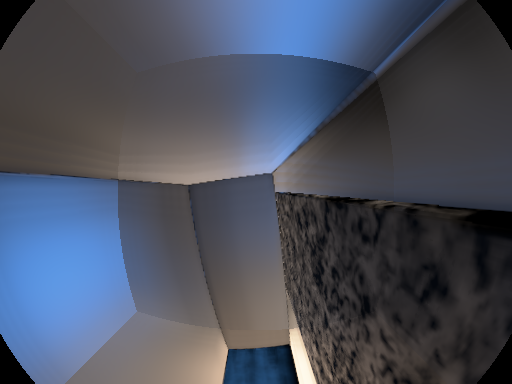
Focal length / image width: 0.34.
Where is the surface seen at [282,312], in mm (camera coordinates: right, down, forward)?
(255, 1159, 1408)

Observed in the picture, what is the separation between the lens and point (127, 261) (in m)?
0.534

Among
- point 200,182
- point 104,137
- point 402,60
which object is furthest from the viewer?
point 200,182

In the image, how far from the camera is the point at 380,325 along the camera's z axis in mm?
130

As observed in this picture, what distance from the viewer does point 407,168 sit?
0.132m

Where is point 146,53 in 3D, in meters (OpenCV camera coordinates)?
(-0.084, -0.107, 0.087)

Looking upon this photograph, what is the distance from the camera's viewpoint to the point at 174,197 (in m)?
1.098

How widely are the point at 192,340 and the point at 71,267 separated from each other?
951mm

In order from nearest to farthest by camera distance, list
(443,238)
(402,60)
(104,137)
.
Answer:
(443,238), (402,60), (104,137)

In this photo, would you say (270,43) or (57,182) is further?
(57,182)

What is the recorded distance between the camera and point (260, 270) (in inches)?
55.14

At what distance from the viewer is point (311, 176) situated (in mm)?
462

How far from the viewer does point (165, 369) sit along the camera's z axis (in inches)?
17.73

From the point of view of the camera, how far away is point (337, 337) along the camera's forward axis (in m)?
0.247

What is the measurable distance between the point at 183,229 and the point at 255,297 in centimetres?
89.3

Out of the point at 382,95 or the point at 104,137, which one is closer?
the point at 382,95

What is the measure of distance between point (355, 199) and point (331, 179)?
109 millimetres

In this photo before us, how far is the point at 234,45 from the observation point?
0.345ft

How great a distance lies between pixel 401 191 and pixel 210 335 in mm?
1654

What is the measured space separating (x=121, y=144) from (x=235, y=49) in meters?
0.270

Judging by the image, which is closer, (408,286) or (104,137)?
(408,286)

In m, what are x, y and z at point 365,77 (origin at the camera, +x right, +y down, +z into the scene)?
(0.130, -0.136, 0.150)

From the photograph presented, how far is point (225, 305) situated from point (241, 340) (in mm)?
538
